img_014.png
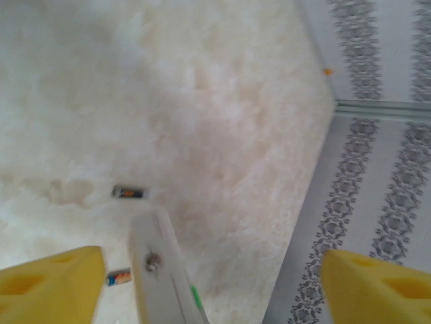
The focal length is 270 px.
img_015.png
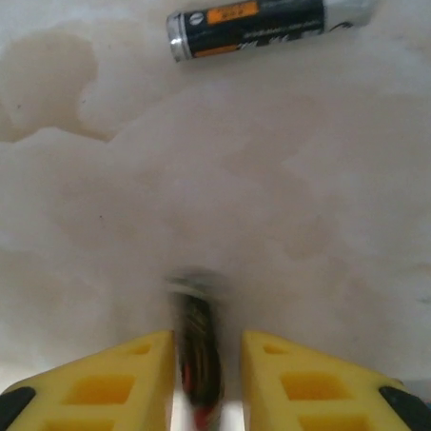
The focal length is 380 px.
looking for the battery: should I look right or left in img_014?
left
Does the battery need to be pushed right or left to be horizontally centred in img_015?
left
